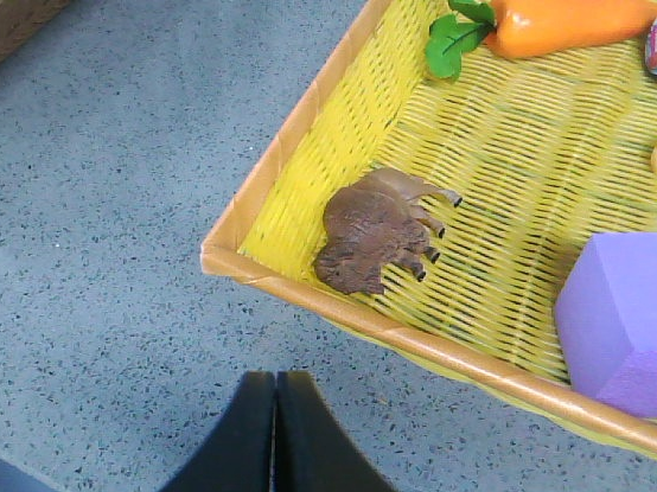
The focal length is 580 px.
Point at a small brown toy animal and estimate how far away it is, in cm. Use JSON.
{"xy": [375, 222], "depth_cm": 28.5}
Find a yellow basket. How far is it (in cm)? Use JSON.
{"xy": [543, 141], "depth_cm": 36.3}
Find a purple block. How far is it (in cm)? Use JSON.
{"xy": [606, 307], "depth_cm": 24.0}
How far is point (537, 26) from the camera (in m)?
0.378
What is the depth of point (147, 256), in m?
0.329
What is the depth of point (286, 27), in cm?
43.6
